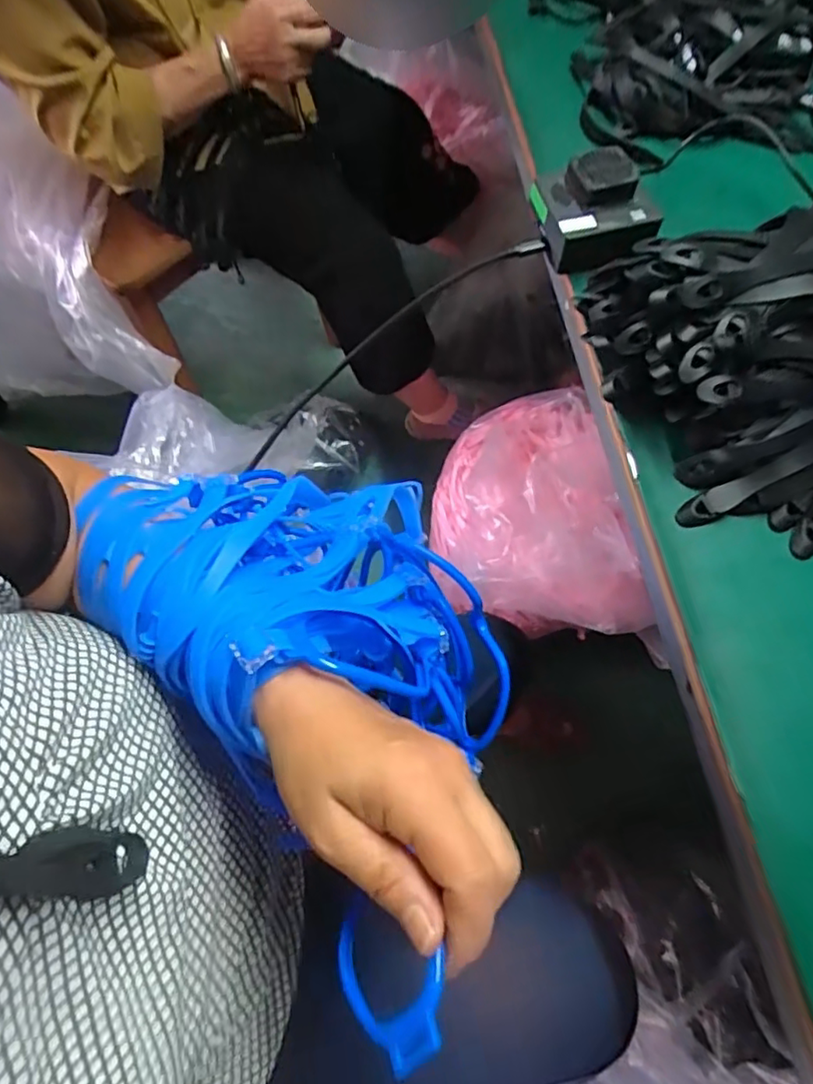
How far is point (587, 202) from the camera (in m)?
0.42
